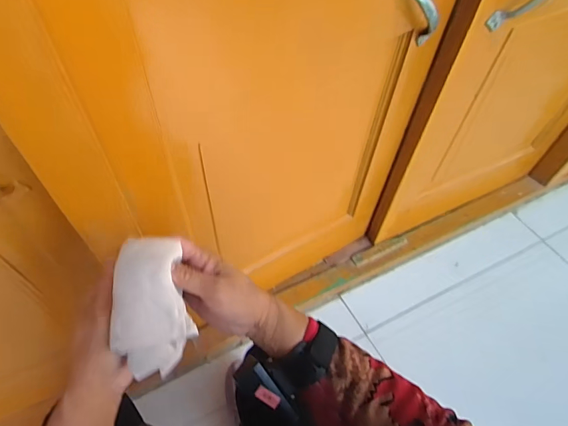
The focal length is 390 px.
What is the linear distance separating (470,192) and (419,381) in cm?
95.8

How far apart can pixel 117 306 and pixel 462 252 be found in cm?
114.7

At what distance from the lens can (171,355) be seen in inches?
13.30

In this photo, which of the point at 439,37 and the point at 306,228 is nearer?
the point at 439,37

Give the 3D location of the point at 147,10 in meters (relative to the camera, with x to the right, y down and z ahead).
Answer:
(-0.248, -0.366, 0.671)

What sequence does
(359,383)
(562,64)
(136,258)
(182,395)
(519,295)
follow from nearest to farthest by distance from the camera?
1. (136,258)
2. (359,383)
3. (182,395)
4. (562,64)
5. (519,295)

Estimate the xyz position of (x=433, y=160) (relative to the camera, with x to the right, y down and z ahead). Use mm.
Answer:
(359, -129, 1018)

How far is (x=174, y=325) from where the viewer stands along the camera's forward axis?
0.325 metres

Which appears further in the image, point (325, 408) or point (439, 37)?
point (439, 37)

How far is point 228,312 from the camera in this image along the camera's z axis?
0.356 metres

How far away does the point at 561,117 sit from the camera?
1191mm

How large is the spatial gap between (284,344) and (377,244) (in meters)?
0.840

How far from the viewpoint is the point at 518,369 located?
1.528 meters

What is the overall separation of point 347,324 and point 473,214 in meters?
0.540

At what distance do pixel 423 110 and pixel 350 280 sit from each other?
1.682 ft

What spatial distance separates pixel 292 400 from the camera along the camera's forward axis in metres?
0.386

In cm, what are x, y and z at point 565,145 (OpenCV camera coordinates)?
(80.9, -19.6, 126.7)

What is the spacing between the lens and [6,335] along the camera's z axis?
885 millimetres

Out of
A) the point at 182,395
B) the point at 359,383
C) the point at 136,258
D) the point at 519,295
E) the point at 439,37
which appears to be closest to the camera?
the point at 136,258

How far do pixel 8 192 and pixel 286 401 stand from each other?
37.8 centimetres

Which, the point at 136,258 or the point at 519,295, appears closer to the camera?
the point at 136,258

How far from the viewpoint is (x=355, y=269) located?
3.763ft

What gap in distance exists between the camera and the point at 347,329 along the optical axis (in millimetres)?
1089
